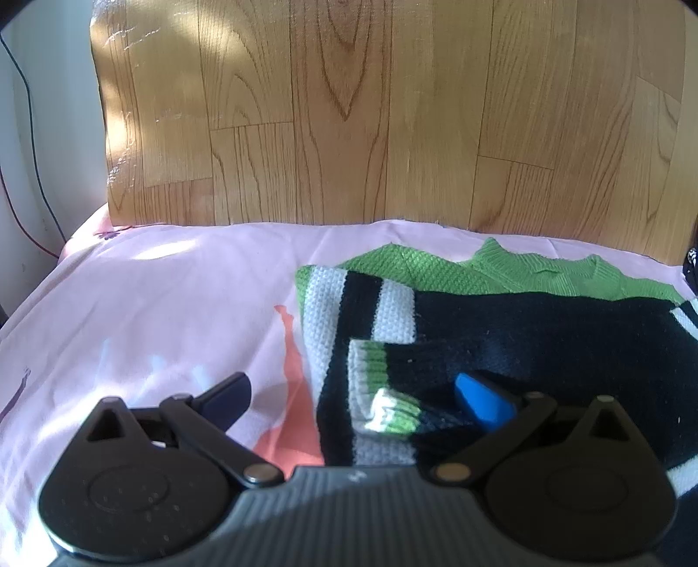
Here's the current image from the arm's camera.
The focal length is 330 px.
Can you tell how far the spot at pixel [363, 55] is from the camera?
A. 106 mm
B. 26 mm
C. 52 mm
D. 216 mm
D.
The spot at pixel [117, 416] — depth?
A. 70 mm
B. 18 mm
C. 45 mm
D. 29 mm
A.
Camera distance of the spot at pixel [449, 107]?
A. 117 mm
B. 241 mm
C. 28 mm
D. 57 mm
B.
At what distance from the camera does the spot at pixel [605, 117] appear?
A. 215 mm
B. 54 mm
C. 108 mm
A.
